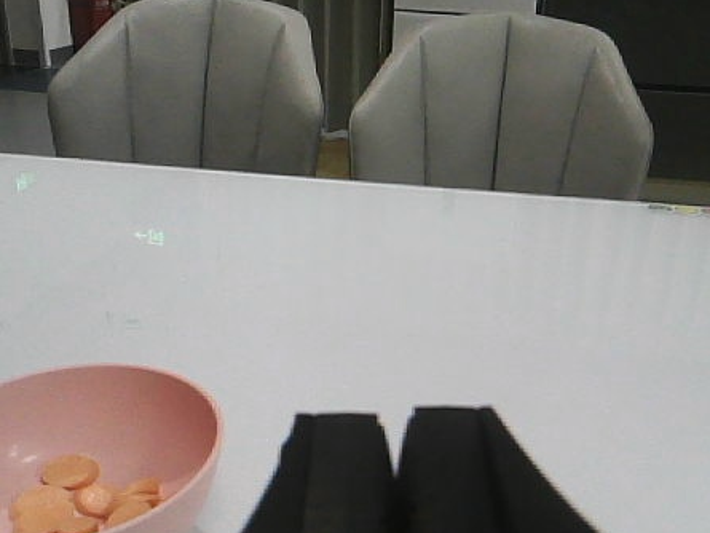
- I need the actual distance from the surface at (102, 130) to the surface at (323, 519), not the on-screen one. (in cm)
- around 140.6 centimeters
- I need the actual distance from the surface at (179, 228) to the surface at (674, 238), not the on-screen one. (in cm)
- around 48.4 centimeters
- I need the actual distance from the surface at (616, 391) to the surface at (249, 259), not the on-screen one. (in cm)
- around 33.5 centimeters
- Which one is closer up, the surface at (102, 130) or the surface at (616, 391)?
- the surface at (616, 391)
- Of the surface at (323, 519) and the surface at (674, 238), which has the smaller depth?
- the surface at (323, 519)
